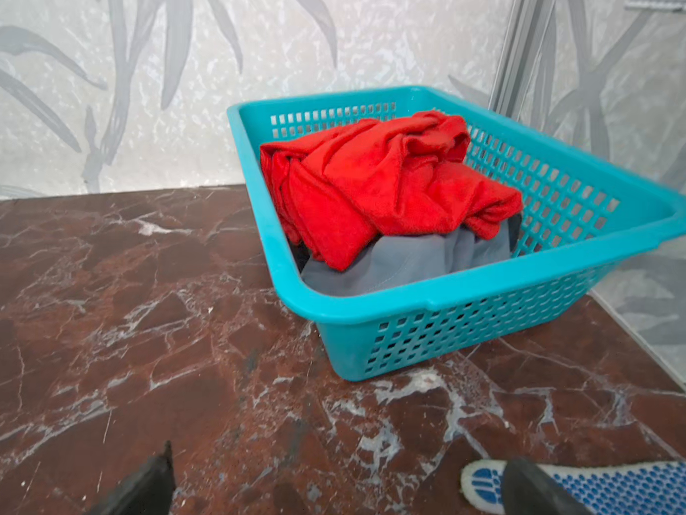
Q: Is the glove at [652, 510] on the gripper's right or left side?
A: Right for the glove at [652, 510].
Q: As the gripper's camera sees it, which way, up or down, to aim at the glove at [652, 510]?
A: I'd say down.
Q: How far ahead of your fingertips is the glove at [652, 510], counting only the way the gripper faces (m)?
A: Approx. 0.041 m.
